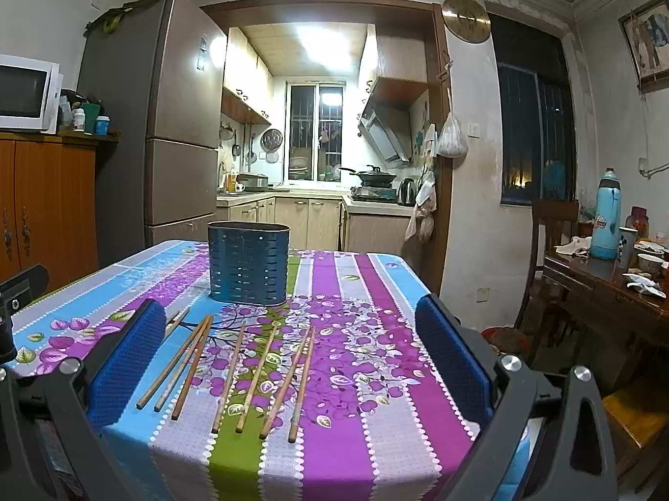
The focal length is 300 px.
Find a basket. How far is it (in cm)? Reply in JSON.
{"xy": [249, 254], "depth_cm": 51.4}
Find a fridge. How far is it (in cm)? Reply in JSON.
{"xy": [156, 79], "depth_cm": 102.8}
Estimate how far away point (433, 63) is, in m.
1.561
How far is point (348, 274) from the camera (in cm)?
72.2
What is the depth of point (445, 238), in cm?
156.1
